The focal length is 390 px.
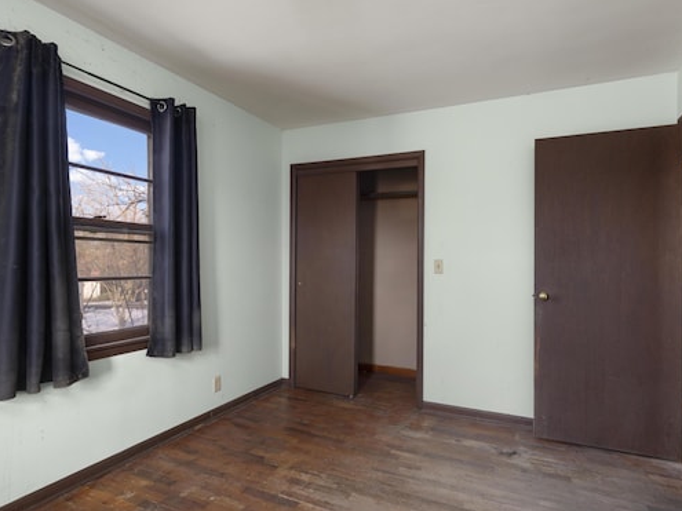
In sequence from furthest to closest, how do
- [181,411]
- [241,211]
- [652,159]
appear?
[241,211], [181,411], [652,159]

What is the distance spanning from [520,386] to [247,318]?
222cm

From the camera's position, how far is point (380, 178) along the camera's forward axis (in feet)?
13.6

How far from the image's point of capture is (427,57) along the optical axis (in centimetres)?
234

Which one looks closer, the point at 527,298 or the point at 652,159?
the point at 652,159

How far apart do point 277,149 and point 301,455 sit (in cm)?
263

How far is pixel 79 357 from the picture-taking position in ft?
6.64

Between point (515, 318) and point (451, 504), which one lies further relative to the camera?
point (515, 318)

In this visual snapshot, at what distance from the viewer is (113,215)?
7.77ft

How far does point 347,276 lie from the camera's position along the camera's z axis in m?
3.40

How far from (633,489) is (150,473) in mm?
2624

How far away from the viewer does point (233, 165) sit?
3.19 m

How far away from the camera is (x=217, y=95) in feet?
9.97

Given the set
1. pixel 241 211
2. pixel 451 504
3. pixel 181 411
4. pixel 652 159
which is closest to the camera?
pixel 451 504

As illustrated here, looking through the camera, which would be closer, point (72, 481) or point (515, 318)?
point (72, 481)

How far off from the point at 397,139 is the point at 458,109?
0.53 metres

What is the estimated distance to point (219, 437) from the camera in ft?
8.63

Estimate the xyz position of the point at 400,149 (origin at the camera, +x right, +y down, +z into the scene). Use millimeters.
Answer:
(504, -881, 3235)

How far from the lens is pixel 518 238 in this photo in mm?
2766

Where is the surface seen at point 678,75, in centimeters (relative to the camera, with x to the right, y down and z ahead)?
(215, -114, 235)

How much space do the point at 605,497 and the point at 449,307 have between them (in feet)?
4.90

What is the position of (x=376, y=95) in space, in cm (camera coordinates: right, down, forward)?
(28, -119, 292)

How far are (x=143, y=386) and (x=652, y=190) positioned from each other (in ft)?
11.0
